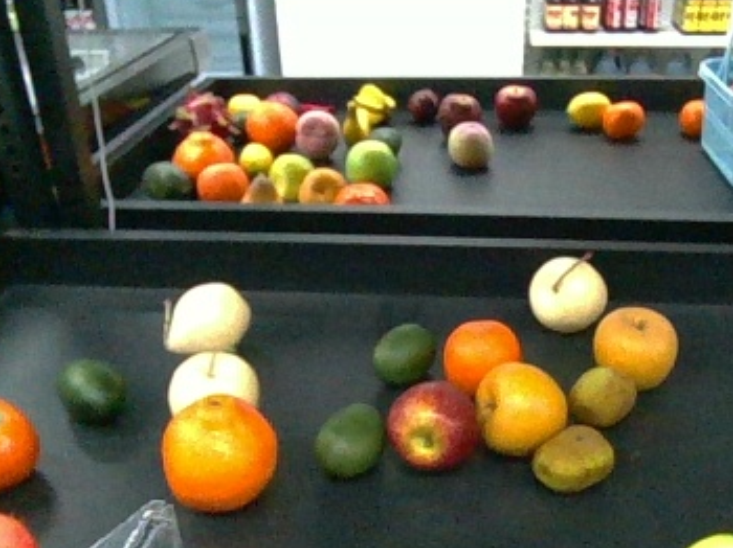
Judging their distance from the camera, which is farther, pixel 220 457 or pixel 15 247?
pixel 15 247

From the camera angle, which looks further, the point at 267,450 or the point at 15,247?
the point at 15,247

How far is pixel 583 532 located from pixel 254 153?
99.9 centimetres

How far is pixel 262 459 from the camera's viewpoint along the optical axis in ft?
2.287

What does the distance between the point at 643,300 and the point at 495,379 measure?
35.0 centimetres

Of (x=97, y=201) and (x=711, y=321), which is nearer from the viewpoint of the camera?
(x=711, y=321)

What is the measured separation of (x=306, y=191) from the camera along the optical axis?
4.264 feet

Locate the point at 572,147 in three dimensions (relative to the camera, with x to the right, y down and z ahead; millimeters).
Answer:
(398, -243, 1602)

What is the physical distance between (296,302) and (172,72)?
0.971 meters

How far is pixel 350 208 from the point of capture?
1.163 meters

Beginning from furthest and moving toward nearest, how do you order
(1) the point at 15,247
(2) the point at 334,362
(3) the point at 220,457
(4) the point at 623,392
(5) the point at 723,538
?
(1) the point at 15,247 > (2) the point at 334,362 > (4) the point at 623,392 > (3) the point at 220,457 > (5) the point at 723,538

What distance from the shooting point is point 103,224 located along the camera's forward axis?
3.817 ft

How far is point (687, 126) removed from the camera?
164.2cm

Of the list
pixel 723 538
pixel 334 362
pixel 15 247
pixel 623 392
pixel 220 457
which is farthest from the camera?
pixel 15 247

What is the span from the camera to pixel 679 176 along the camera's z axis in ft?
4.726

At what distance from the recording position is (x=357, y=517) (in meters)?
0.696

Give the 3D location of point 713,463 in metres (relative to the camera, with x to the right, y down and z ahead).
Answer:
(0.320, 0.174, 0.732)

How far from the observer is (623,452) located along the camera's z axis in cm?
75.2

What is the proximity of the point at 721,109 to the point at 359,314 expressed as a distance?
814mm

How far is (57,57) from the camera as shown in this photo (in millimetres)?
1072

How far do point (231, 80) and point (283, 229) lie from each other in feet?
2.765

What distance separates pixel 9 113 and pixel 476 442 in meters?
0.709

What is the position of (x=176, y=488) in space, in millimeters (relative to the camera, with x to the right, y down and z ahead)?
(-156, 178, 691)
